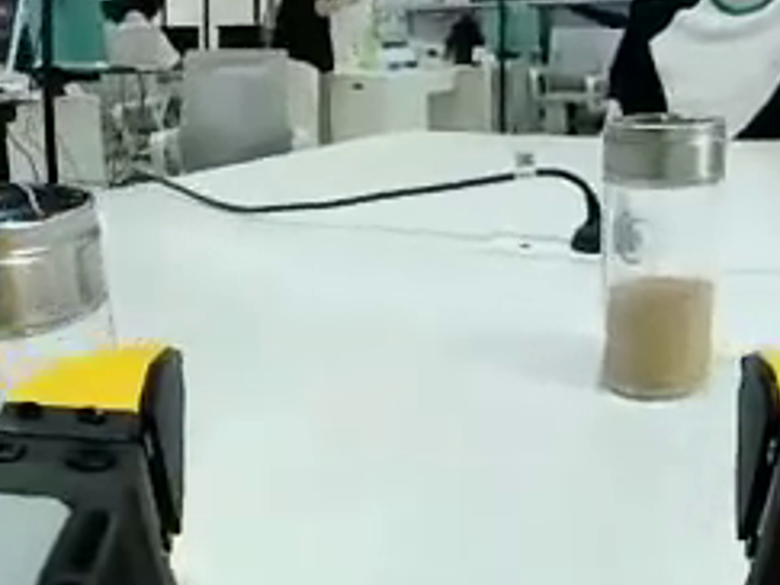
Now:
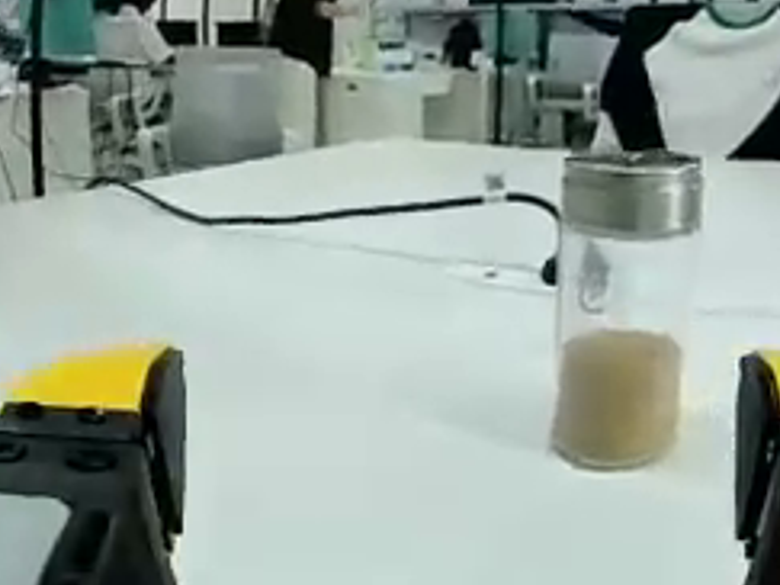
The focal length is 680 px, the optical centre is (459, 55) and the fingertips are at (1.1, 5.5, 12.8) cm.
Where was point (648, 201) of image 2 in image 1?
[679, 153]
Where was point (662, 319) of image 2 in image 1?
[695, 266]
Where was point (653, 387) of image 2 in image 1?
[688, 327]
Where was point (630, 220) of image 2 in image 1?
[664, 170]
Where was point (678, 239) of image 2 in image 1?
[708, 188]
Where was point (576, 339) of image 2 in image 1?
[617, 285]
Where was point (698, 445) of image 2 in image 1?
[727, 382]
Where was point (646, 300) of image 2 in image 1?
[680, 249]
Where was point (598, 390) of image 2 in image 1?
[639, 331]
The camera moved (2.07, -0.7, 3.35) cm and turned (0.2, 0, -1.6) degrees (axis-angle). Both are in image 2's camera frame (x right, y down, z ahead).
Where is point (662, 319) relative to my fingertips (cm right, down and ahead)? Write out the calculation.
Same point in image 1: (695, 266)
Lens distortion: too large to triangulate
Depth by eye ≈ 22.8 cm
Right of the camera ≈ 7.4 cm
Down from the camera ≈ 9.7 cm
From the fingertips = (right, down, depth) - fingertips = (7.4, 9.7, 22.8) - (1.1, 5.5, 12.8) = (6.3, 4.2, 10.0) cm
Would closing now pinch that exact spot? no
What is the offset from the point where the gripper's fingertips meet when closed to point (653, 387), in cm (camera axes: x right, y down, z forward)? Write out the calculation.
Same point in image 1: (688, 327)
Lens distortion: too large to triangulate
Depth by eye ≈ 22.8 cm
Right of the camera ≈ 7.3 cm
Down from the camera ≈ 12.6 cm
From the fingertips = (right, down, depth) - fingertips = (7.3, 12.6, 22.8) - (1.1, 5.5, 12.8) = (6.2, 7.1, 10.0) cm
Would closing now pinch that exact spot? no
